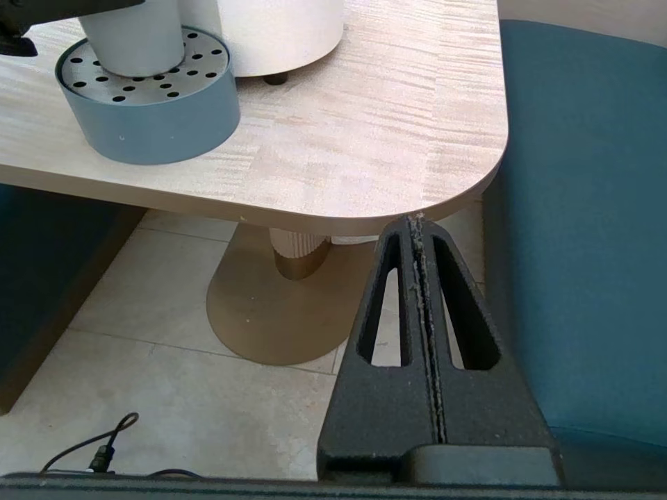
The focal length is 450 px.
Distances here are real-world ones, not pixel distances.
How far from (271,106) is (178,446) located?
0.746 m

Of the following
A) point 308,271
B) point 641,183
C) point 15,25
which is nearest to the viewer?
point 15,25

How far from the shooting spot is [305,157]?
1.133 ft

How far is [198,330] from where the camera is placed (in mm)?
1042

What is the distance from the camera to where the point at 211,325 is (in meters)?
1.050

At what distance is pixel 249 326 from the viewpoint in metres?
1.041

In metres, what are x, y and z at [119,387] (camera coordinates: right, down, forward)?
(-0.443, 0.287, 0.965)

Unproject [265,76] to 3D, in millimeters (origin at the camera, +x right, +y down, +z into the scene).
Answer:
(-61, -160, 418)

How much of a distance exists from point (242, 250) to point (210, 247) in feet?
0.277

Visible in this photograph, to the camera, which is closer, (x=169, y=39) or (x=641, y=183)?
(x=169, y=39)

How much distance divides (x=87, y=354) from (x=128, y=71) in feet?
2.836

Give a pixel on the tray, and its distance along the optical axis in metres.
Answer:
(147, 118), 0.310 metres

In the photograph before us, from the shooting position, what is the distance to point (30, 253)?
0.889 meters

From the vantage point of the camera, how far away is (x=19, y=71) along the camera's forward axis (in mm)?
439

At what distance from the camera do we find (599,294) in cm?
60.7

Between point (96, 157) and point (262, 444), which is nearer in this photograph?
point (96, 157)

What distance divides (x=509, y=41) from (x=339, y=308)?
803 mm

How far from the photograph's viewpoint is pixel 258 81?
41.8cm
